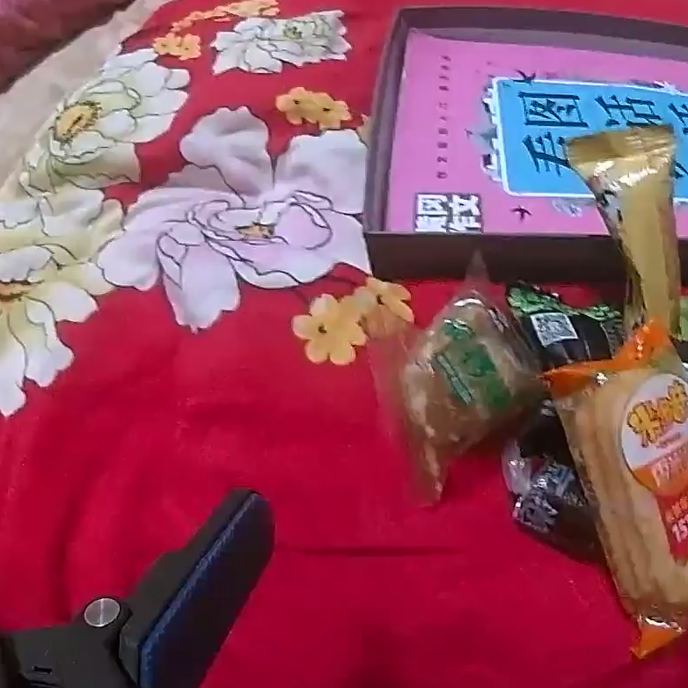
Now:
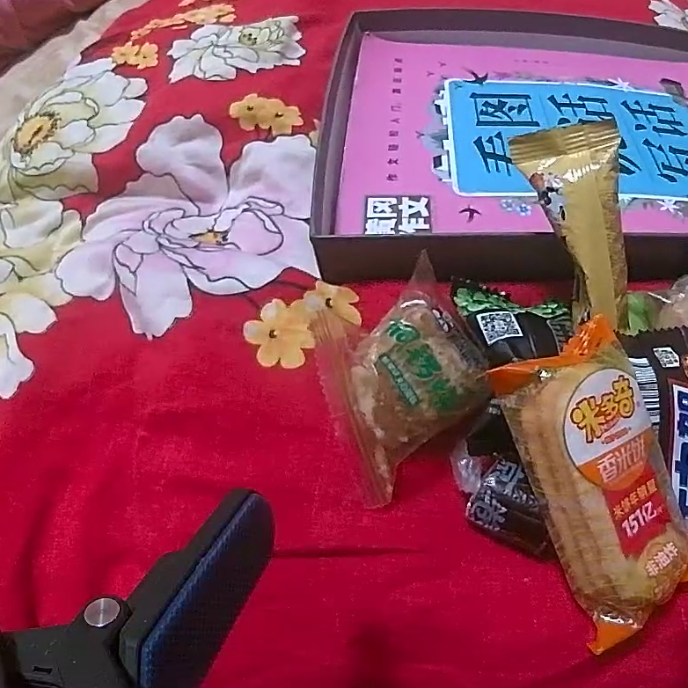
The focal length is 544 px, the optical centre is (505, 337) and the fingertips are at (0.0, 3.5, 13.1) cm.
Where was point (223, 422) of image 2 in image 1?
[269, 417]
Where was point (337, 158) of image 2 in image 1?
[386, 154]
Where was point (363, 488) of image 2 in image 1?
[412, 486]
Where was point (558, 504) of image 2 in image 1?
[609, 507]
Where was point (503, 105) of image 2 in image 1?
[552, 105]
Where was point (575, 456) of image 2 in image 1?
[630, 460]
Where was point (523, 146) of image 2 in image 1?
[579, 148]
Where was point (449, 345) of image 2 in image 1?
[503, 345]
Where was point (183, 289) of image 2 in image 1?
[230, 281]
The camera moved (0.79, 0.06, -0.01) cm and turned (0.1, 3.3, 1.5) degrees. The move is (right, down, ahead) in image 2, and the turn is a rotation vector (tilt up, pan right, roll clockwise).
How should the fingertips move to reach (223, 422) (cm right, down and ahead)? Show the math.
In image 1: (269, 417)
Lens distortion: too large to triangulate
Estimated depth ~ 17.5 cm
Right of the camera ~ -10.1 cm
Down from the camera ~ 3.0 cm
From the fingertips = (right, down, depth) - fingertips = (-10.1, 3.0, 17.5) - (0.0, 3.5, 13.1) = (-10.1, -0.5, 4.4) cm
Between the fingers? no
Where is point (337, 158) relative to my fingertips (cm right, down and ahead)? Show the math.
In image 1: (386, 154)
Lens distortion: too large to triangulate
Estimated depth ~ 25.7 cm
Right of the camera ~ -8.6 cm
Down from the camera ~ -9.1 cm
From the fingertips = (right, down, depth) - fingertips = (-8.6, -9.1, 25.7) - (0.0, 3.5, 13.1) = (-8.6, -12.6, 12.6) cm
Between the fingers? no
